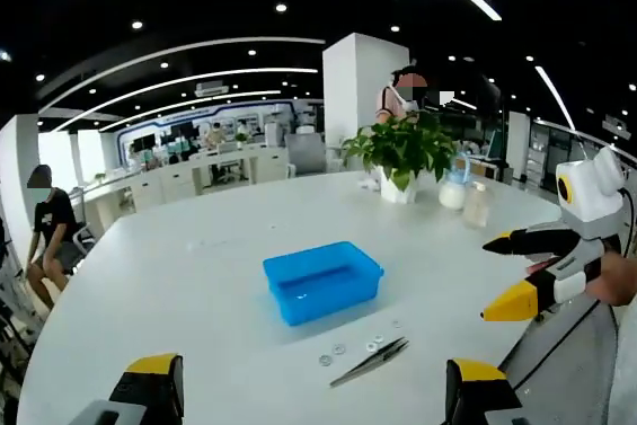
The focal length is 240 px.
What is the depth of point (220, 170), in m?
4.296
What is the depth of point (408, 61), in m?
2.477
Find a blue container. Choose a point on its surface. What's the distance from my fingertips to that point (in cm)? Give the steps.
Where the fingertips would meet: pixel (321, 353), depth ≈ 11.6 cm
Blue container: pixel (321, 281), depth ≈ 43.2 cm
Forward = object depth − fingertip depth = 43.2 − 11.6 = 31.6 cm
Right of the fingertips ≈ 1.0 cm
Down from the fingertips ≈ 1.3 cm
Total distance = √(forward² + right² + down²) = √(31.6² + 1.0² + 1.3²) = 31.6 cm
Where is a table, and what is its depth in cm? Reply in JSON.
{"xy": [202, 301], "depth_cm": 39.0}
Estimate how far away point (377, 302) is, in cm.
37.5
